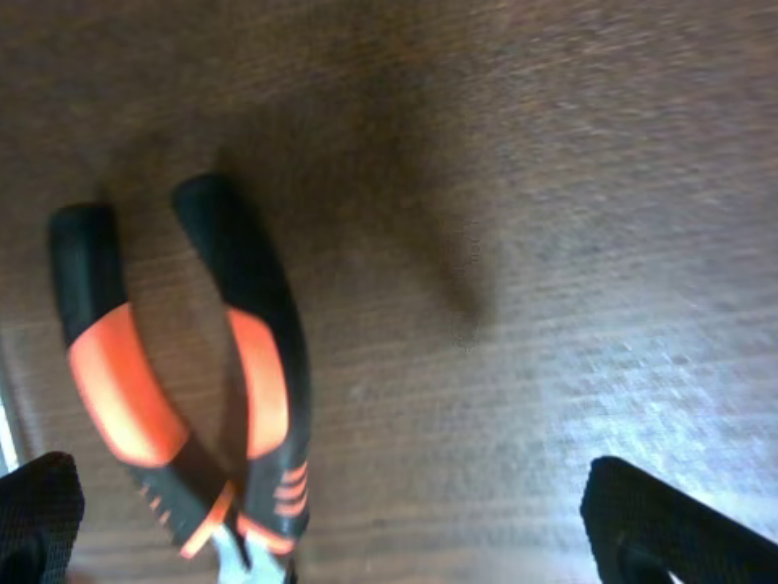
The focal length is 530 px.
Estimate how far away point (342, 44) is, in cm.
10.9
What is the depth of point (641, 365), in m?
0.123
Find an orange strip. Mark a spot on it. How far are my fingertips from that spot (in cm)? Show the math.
Where the fingertips would meet: at (329, 483), depth ≈ 9.5 cm
Orange strip: at (138, 422), depth ≈ 12.3 cm
Forward = object depth − fingertip depth = 12.3 − 9.5 = 2.8 cm
Right of the fingertips ≈ -4.5 cm
Down from the fingertips ≈ -0.4 cm
Total distance = √(forward² + right² + down²) = √(2.8² + (-4.5)² + (-0.4)²) = 5.3 cm
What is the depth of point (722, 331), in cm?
11.8
